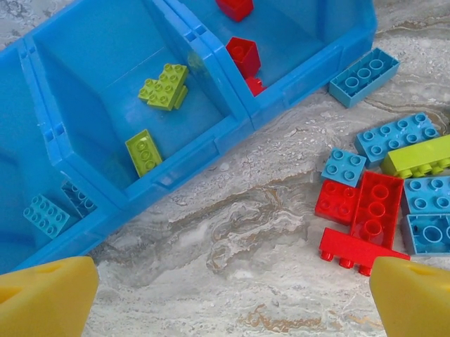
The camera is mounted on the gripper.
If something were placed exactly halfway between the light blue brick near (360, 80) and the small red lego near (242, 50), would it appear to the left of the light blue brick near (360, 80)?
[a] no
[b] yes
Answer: [b]
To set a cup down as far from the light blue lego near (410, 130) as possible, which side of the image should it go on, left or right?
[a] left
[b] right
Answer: [a]
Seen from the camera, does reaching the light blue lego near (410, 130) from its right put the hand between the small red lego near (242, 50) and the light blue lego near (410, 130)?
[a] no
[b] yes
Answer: [a]
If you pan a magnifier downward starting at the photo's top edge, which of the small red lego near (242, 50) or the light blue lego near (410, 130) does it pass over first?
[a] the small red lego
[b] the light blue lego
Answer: [a]
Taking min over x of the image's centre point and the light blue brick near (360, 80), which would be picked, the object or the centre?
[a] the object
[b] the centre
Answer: [b]
